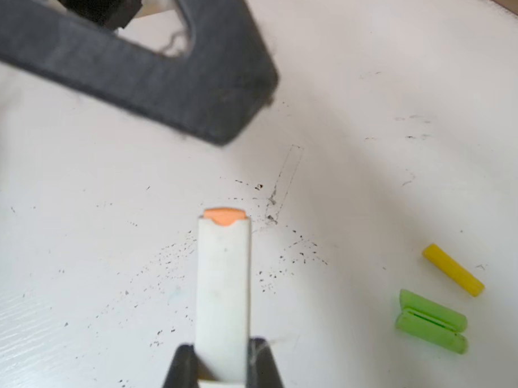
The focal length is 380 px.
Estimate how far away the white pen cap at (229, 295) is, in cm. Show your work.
Actual span ≈ 1.3 cm
Opposite edges: (196, 294), (250, 296)
Span in pixels = √((250 - 196)² + (296 - 294)²) = 54 px
Distance = focal length · actual span / span in pixels = 380 · 1.3 / 54 = 9.1 cm
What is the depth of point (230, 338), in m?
0.089
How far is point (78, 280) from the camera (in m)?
0.289
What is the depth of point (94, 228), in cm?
31.7
